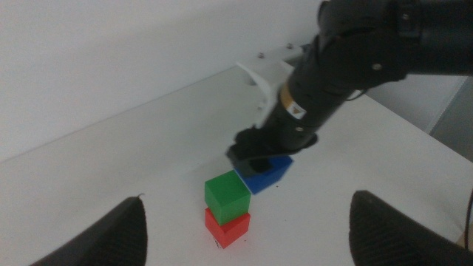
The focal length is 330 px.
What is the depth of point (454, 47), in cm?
21.8
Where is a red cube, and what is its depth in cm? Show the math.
Pixel: (227, 233)
Edge pixels: (206, 226), (246, 231)
Span in the image = √((246 − 206)² + (231 − 226)²) = 40 px
Actual span ≈ 6.3 cm
Distance = focal length × actual span ÷ span in the image = 330 × 6.3 ÷ 40 = 52.0 cm
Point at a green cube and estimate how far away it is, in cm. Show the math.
Pixel: (227, 192)
Edge pixels: (217, 176), (238, 216)
Span in the image = √((238 − 217)² + (216 − 176)²) = 45 px
Actual span ≈ 6.7 cm
Distance = focal length × actual span ÷ span in the image = 330 × 6.7 ÷ 45 = 49.1 cm
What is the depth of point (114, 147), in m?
0.66
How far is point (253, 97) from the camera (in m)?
0.78
